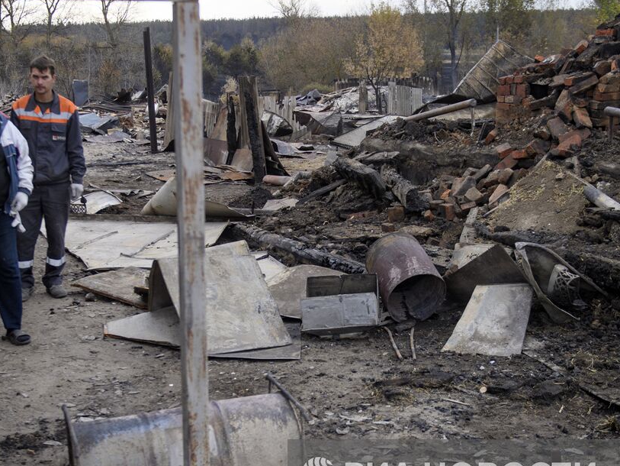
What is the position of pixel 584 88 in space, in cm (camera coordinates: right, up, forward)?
(350, 184, 1007)

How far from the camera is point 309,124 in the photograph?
24.3 m

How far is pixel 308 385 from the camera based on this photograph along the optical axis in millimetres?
5111

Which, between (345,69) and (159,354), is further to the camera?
(345,69)

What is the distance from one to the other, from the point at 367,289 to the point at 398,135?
6.70m

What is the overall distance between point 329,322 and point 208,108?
12.5m

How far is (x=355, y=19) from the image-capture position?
186ft

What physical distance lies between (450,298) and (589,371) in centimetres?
154

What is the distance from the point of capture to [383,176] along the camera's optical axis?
10187 mm

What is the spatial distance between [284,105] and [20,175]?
20.1 m

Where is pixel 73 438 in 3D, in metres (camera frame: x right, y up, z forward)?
(-1.07, -0.93, 3.47)

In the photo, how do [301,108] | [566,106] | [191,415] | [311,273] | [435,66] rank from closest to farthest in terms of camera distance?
[191,415], [311,273], [566,106], [301,108], [435,66]

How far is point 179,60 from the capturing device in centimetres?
291

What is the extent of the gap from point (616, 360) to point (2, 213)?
173 inches

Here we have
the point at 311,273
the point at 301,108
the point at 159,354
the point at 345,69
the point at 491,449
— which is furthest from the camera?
the point at 345,69

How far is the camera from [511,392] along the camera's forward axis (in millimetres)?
4930

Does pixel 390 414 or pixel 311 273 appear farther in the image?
pixel 311 273

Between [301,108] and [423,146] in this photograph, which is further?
[301,108]

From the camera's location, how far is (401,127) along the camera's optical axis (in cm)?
1281

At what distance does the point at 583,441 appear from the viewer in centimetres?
432

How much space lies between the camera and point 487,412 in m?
4.68

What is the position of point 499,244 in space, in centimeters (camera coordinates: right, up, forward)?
(154, -10, 633)

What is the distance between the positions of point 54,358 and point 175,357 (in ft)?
2.82
